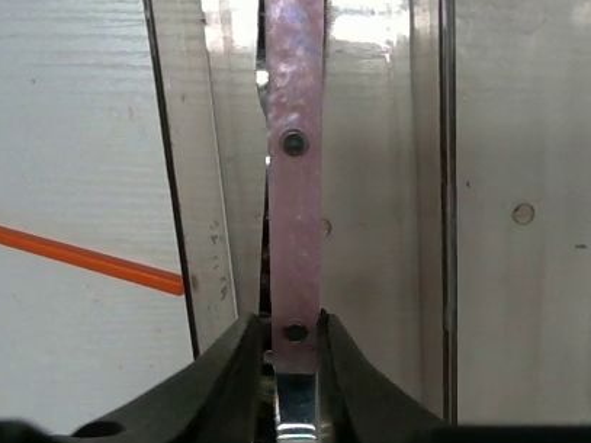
Input: Looking at the image, is the containers located at <532, 125> situated on the gripper's left or right?
Output: Right.
Input: How far away from the fingertips is the silver fork located at <295, 169>? A rough figure will do.
Output: 4 cm.
Input: How far ahead of the fingertips, along the approach axis, is the containers located at <532, 125>? A rough figure will do.
Output: 9 cm.
